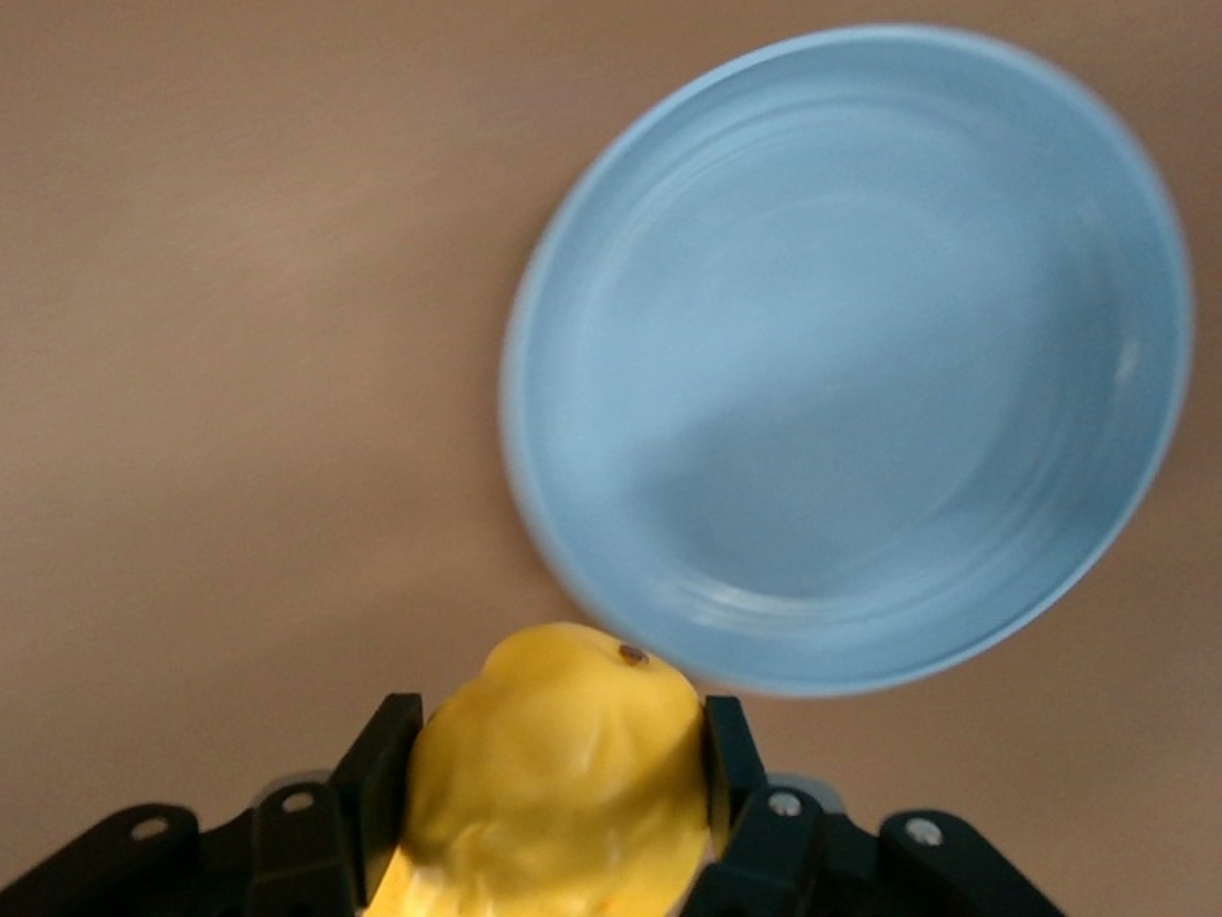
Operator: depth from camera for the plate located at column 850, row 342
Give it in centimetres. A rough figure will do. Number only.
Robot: 23
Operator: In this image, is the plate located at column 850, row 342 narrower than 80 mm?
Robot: No.
